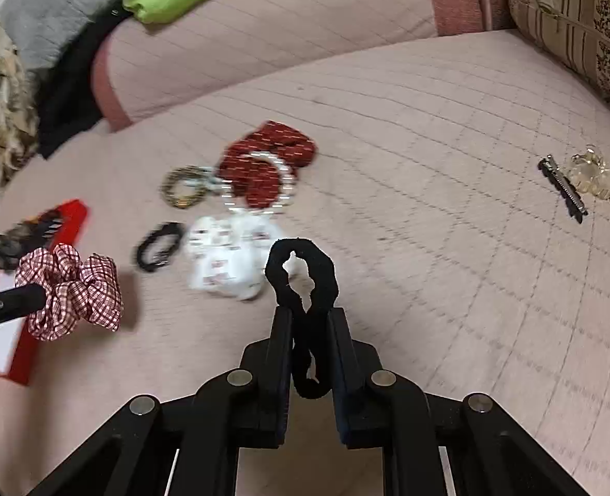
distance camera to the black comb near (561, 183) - 7.4 in
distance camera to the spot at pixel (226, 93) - 18.0 in
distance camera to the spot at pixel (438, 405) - 2.8 in
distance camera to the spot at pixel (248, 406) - 2.9 in
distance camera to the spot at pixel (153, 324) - 9.2 in
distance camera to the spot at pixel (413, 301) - 7.3 in
